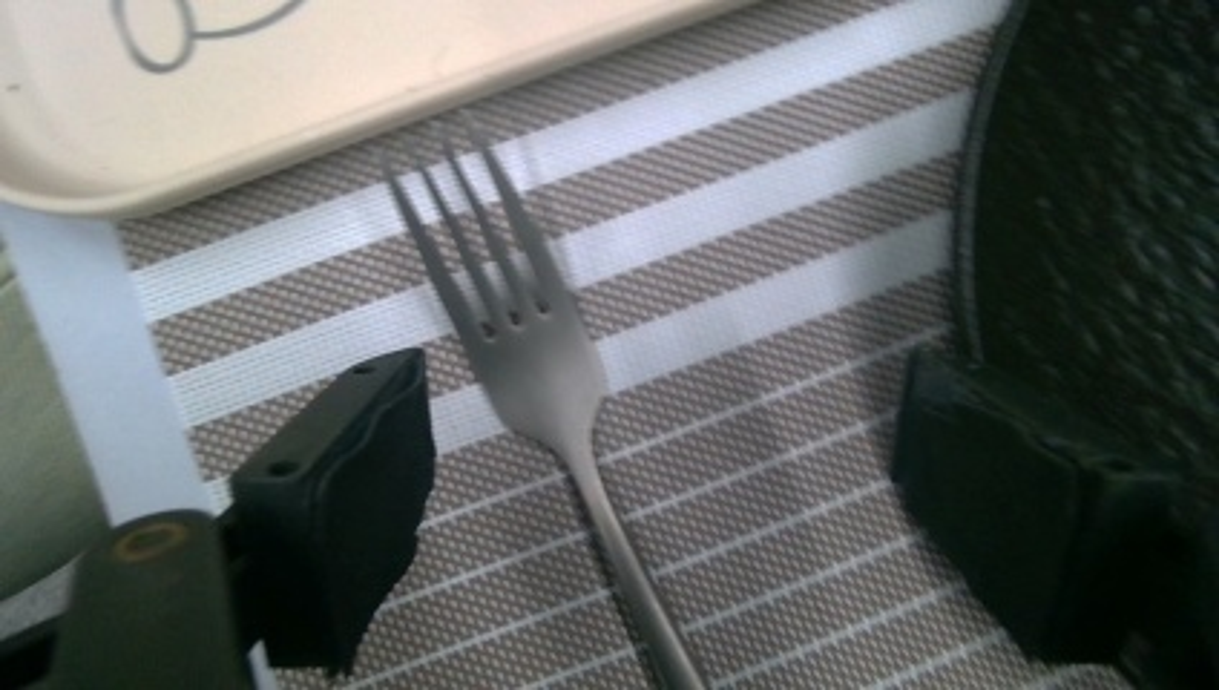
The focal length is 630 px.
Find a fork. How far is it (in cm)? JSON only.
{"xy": [536, 363], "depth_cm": 12.6}
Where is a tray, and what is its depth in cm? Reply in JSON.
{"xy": [171, 96], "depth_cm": 12.4}
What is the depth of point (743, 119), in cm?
13.1
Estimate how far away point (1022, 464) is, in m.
0.07
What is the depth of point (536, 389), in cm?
12.7
